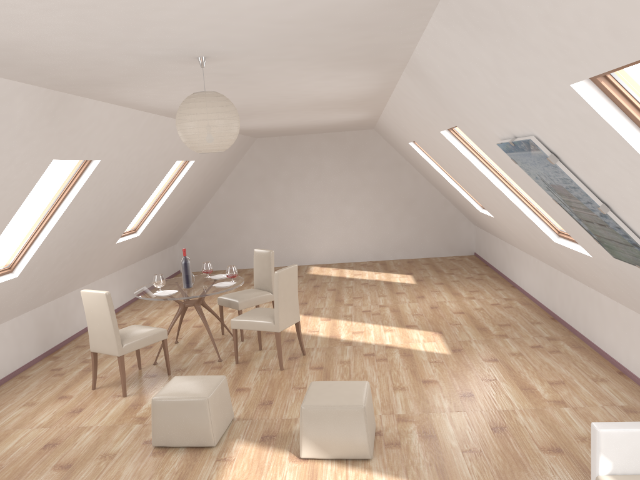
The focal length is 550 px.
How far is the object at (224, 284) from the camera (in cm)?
601.5
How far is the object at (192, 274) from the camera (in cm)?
617.4
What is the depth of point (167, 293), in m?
5.78
